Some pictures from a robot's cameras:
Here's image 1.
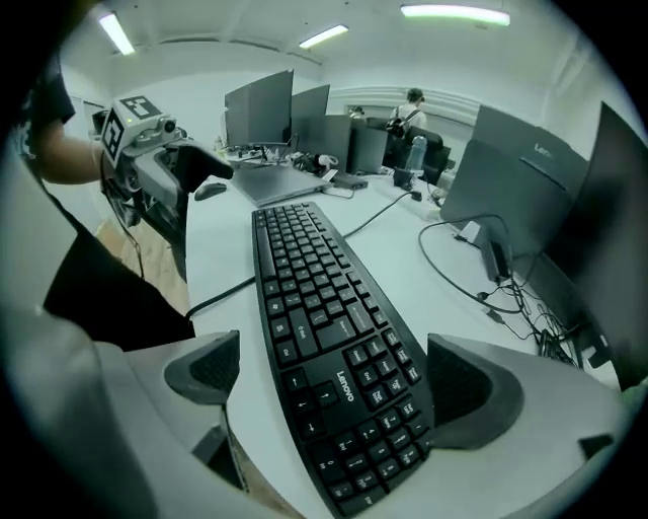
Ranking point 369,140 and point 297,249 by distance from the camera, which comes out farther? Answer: point 369,140
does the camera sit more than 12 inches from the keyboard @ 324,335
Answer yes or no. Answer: no
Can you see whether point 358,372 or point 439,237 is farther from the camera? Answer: point 439,237
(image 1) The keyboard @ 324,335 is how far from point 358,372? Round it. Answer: about 2 inches
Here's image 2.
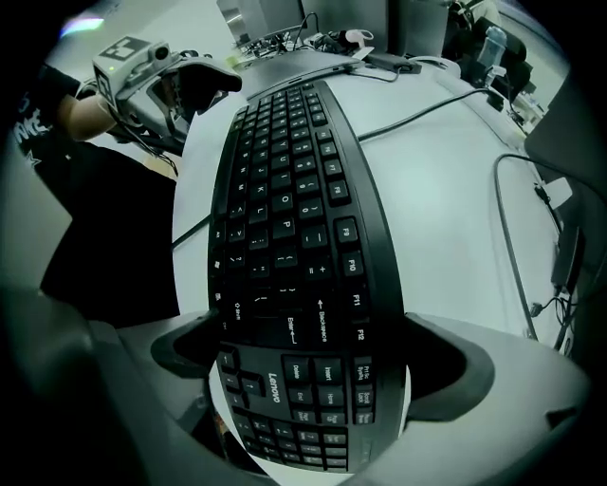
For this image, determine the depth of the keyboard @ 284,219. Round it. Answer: about 4 inches
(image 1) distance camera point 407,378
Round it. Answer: about 4 inches
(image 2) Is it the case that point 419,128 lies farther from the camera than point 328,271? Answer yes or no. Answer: yes
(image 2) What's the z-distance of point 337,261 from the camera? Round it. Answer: about 4 inches
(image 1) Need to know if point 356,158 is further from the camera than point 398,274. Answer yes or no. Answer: yes
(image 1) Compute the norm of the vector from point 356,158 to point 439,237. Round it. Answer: about 18 inches
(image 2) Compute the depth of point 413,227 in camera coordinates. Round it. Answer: about 4 inches
